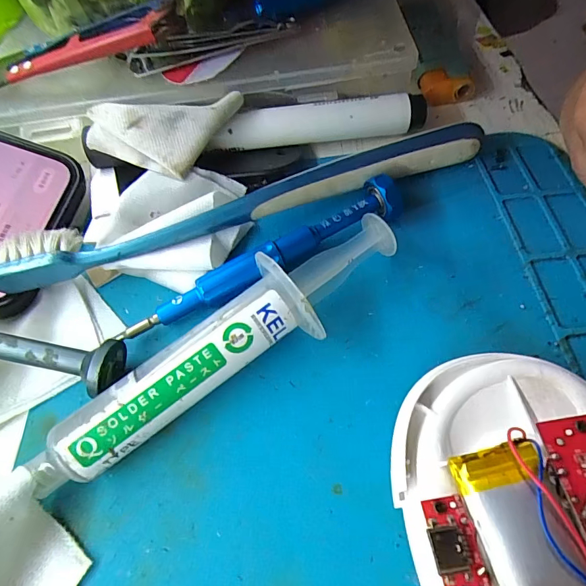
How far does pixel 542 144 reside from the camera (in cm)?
15.9

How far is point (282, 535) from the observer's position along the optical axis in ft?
0.327

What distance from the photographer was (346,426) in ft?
0.367

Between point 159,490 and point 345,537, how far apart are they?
51 millimetres

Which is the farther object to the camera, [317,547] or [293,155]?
[293,155]

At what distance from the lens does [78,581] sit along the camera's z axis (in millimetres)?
97

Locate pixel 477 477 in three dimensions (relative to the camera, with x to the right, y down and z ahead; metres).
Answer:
(0.042, 0.042, 0.088)

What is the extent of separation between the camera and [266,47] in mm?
167

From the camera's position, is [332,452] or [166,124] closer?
[332,452]

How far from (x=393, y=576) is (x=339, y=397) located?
0.044m

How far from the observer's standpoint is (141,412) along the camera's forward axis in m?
0.102

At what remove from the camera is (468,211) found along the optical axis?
0.146 metres

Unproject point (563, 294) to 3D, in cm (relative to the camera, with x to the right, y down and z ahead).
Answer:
(8.7, 0.1, 12.5)

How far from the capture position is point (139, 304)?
14.1cm

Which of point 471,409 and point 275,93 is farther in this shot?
point 275,93

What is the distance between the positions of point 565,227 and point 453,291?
48 mm

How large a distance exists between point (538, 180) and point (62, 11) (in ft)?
0.675

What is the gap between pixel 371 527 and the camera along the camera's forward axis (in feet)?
0.323

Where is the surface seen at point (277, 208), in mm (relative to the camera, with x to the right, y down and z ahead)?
(-6, -31, 143)

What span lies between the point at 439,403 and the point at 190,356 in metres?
0.068

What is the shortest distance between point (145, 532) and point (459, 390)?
0.092 metres
